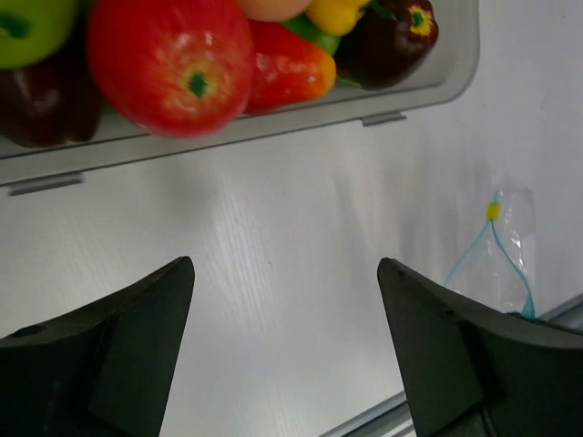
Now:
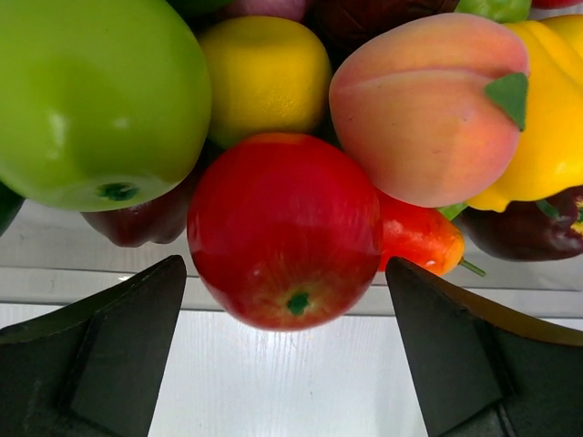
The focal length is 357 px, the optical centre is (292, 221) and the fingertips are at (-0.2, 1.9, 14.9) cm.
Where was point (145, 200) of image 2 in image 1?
[41, 54]
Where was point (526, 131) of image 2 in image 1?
out of view
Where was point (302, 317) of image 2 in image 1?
[206, 98]
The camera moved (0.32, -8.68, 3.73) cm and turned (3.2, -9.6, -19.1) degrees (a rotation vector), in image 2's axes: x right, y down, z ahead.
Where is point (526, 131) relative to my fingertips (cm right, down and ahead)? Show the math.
Match in image 1: out of view, so can't triangulate
Depth by eye ~ 16.0 cm
Right of the camera ~ 10.7 cm
Down from the camera ~ -4.1 cm
From the fingertips = (right, down, depth) - fingertips = (10.7, -4.1, 16.0) - (-0.2, 1.9, 14.9) = (10.9, -6.0, 1.1) cm
Would closing now pinch that exact spot? no
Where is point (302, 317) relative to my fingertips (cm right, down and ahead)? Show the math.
Match in image 1: (206, 98)
Lens distortion: small
Corrected for the turn = (206, 98) rotated by (-3.2, 9.6, 19.1) degrees = (307, 111)
Shift in y = 111 - 317 = -206 px
Pixels from centre = 111 - 221 = -110 px
Depth = (focal length * move down - pixels from centre * move ahead) / shift = (357 * (-8.68) - (-110) * 3.73) / (-206) = (-3098.76 - (-410.3)) / (-206) = -2688.46 / (-206) = 13.1 cm
Right of the camera = (x - centre x) * depth / focal length = (302 - 292) * 13.1 / 357 = 0.4 cm
Down from the camera = (y - centre y) * depth / focal length = (317 - 221) * 13.1 / 357 = 3.5 cm
From the fingertips = (right, down, depth) - fingertips = (0.4, 3.5, 13.1) - (-0.2, 1.9, 14.9) = (0.6, 1.6, -1.8) cm
Would closing now pinch that exact spot? yes
